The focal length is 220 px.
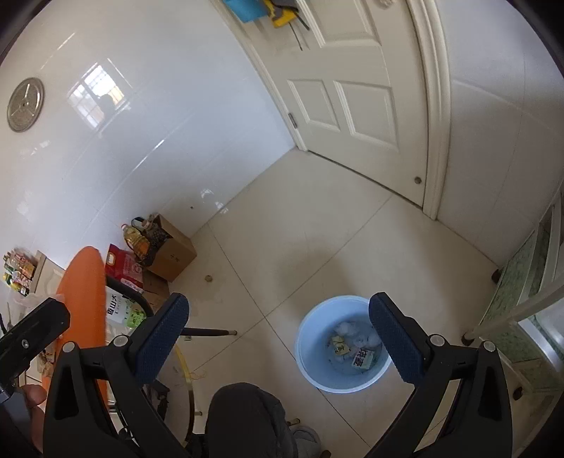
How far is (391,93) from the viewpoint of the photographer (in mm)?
530

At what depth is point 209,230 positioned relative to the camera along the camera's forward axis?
1.353 meters

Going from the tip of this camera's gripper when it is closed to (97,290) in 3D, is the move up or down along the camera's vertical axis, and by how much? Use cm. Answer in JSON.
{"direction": "down", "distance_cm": 4.6}

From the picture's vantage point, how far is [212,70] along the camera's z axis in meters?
0.909

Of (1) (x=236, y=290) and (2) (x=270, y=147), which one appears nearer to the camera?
(1) (x=236, y=290)

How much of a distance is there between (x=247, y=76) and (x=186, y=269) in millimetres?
1217

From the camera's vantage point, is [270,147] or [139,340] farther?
[270,147]

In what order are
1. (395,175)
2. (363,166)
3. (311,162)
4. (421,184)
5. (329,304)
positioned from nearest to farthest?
(329,304), (421,184), (395,175), (363,166), (311,162)

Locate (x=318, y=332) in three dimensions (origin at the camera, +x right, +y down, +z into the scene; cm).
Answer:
(13.1, 31.1, 61.6)

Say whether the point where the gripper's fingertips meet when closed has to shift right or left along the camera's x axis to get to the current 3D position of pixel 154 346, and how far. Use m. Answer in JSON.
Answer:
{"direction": "left", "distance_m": 0.051}

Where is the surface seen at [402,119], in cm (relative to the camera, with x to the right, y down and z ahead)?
(43.1, -38.4, 58.5)

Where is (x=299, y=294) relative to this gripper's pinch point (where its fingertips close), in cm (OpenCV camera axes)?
(9.5, 22.6, 75.2)

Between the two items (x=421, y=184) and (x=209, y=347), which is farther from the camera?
(x=209, y=347)

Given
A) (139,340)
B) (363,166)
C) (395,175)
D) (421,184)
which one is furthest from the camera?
(363,166)

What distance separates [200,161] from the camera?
3.891 feet

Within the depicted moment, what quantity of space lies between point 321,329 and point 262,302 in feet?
1.196

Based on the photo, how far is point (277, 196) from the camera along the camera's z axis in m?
1.263

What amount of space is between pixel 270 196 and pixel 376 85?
871 mm

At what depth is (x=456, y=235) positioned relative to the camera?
68.8 cm

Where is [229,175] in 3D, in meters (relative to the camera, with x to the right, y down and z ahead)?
(-0.304, -0.362, 1.342)

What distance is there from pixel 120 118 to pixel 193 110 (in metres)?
0.416

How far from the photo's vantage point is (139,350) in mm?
61

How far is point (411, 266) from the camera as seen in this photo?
0.733 m

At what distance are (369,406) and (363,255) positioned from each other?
60.5 cm

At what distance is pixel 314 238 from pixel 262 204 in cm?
42.1

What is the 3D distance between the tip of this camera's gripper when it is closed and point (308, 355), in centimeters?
53.1

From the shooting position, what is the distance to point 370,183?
40.72 inches
